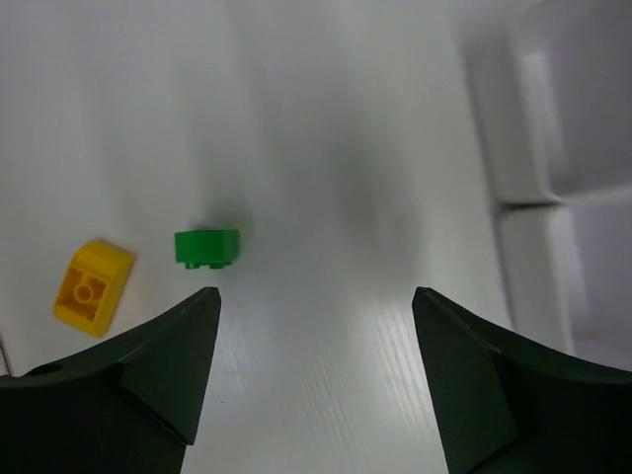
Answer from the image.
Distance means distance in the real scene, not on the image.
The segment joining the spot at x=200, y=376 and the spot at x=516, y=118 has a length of 23.6 cm.
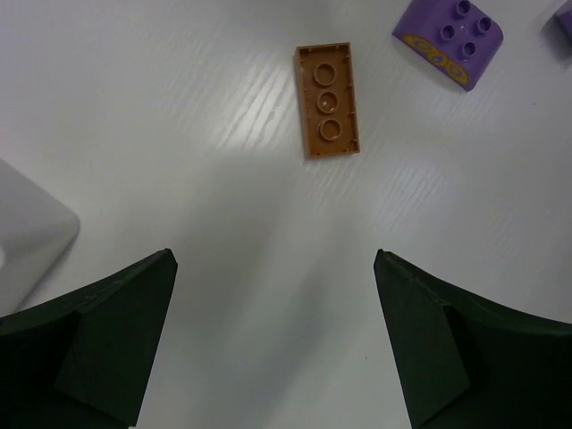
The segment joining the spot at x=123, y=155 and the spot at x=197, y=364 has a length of 14.0 cm.
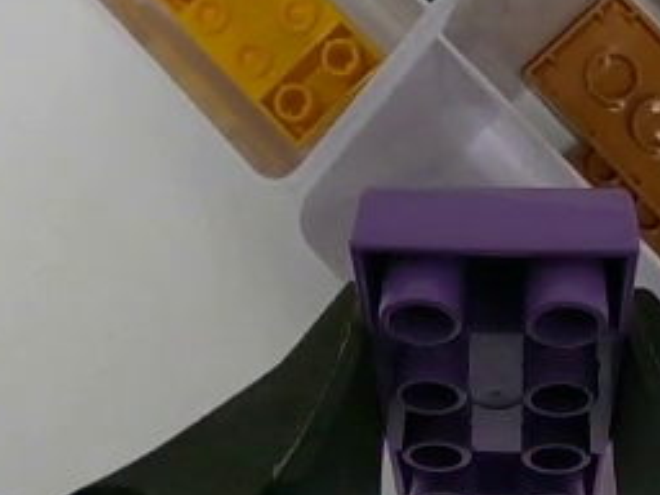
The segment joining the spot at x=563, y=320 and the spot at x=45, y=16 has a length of 22.0 cm.
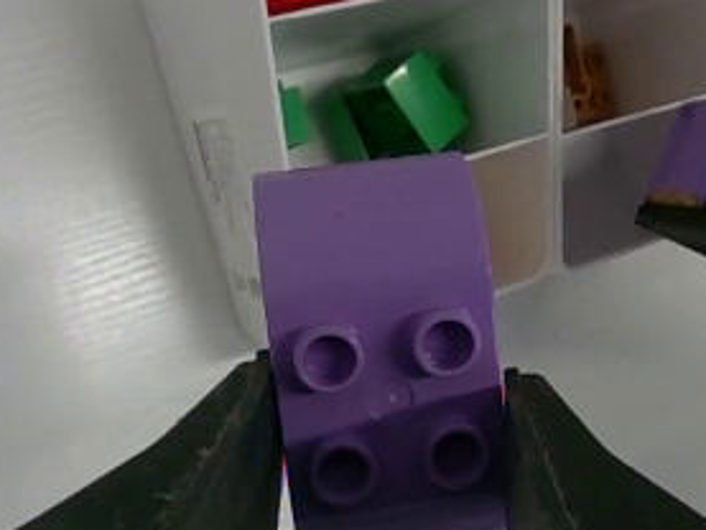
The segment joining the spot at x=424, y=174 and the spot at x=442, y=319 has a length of 2.4 cm.
